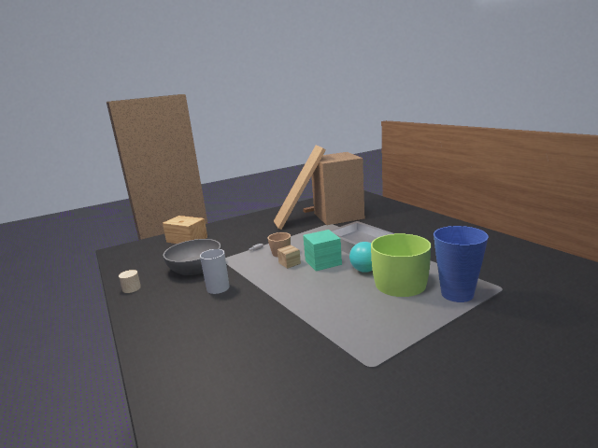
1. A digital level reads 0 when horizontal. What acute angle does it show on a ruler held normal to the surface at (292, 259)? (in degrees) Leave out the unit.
0
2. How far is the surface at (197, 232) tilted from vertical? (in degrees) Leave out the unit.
0
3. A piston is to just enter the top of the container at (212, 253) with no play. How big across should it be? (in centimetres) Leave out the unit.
4
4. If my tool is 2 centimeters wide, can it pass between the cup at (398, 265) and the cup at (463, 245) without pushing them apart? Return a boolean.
false
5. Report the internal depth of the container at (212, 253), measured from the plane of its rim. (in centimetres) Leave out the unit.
7
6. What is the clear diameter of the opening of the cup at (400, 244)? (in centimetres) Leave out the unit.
9
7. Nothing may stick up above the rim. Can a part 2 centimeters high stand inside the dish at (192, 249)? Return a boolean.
true
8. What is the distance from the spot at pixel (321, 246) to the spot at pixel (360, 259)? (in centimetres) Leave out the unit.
8
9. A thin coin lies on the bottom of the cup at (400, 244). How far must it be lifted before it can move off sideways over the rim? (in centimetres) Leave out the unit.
7
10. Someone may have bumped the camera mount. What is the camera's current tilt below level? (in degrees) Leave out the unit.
20
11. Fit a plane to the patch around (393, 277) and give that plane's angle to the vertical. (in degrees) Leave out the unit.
4
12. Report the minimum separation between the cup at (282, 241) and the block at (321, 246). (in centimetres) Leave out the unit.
4
